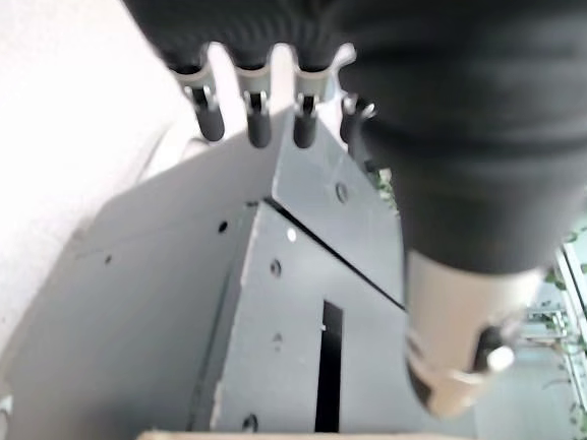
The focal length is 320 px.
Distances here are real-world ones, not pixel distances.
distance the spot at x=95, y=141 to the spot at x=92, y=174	0.07 m
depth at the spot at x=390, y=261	0.42 m
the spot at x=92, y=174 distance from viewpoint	0.60 m
